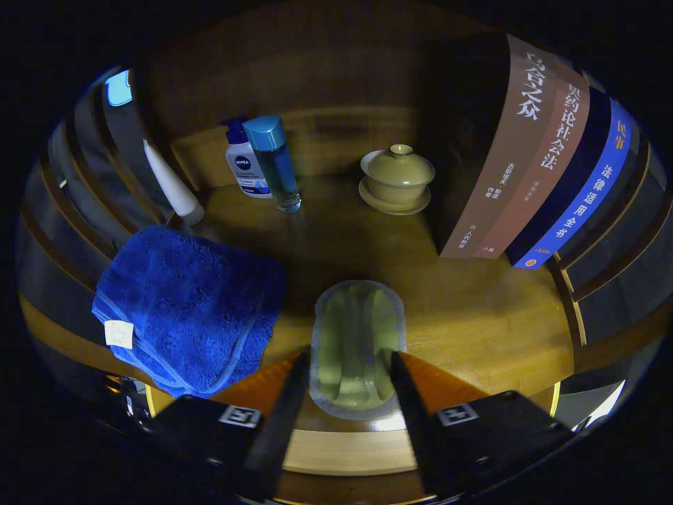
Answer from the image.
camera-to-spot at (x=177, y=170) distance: 282mm
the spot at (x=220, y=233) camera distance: 271mm
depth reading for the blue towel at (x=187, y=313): 141mm
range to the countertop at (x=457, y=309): 186mm
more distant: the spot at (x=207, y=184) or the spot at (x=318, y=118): The spot at (x=207, y=184)
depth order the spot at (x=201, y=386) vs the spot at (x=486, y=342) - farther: The spot at (x=486, y=342)
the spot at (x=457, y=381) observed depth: 84mm
